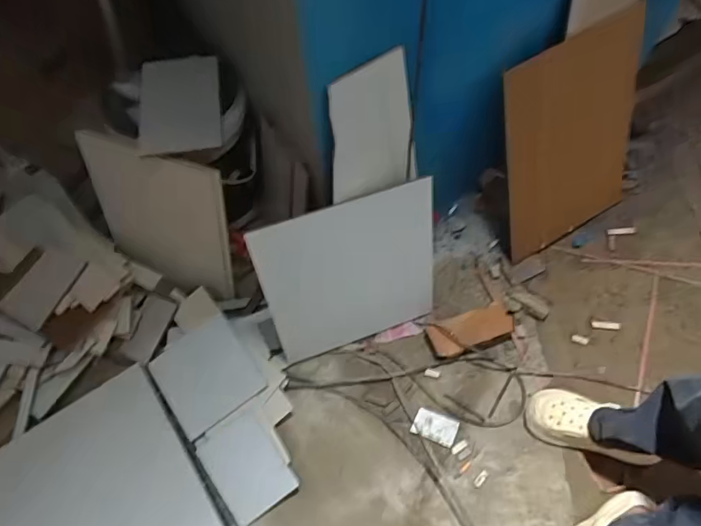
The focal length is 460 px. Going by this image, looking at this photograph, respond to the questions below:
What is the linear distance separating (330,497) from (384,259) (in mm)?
526

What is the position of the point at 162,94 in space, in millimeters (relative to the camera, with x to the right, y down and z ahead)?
(-361, -319, 927)

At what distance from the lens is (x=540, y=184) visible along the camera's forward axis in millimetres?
1078

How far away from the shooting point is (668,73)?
1.341 metres

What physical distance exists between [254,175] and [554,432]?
898mm

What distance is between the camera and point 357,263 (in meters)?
1.007

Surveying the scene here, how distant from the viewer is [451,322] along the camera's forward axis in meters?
1.119

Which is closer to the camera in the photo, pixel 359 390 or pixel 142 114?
pixel 142 114

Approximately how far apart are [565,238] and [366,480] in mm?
778

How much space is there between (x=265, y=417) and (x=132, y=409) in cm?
31.0

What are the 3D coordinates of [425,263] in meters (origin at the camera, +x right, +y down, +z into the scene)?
(0.175, 0.006, 1.081)

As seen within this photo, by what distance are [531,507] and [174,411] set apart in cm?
81.3

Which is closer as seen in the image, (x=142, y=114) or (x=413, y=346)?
(x=142, y=114)

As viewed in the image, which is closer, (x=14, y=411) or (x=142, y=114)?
(x=142, y=114)

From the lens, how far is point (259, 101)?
2.898ft

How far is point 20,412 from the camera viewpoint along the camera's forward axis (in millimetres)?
1022

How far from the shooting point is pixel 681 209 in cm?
120.4

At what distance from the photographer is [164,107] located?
0.936 meters

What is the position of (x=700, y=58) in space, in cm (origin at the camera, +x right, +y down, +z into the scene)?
(99.8, -57.6, 136.6)

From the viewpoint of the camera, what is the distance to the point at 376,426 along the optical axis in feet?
3.383

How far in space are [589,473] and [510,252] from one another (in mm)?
548
